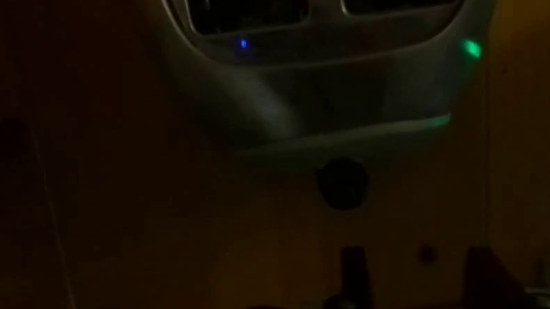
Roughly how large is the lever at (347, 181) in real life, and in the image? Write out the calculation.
Real size ≈ 2.1 cm
Opposite edges: (321, 196), (366, 171)
Apparent size = sqrt((366 - 321)^2 + (196 - 171)^2) = 51 px
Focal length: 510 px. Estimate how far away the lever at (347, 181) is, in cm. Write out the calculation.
Depth = focal length * real size / apparent size = 510 * 2.1 / 51 = 21.0 cm
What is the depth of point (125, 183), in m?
0.353
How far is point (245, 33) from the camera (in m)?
0.172
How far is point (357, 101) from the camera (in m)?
0.177
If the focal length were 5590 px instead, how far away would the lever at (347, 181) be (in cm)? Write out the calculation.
Depth = focal length * real size / apparent size = 5590 * 2.1 / 51 = 230.2 cm
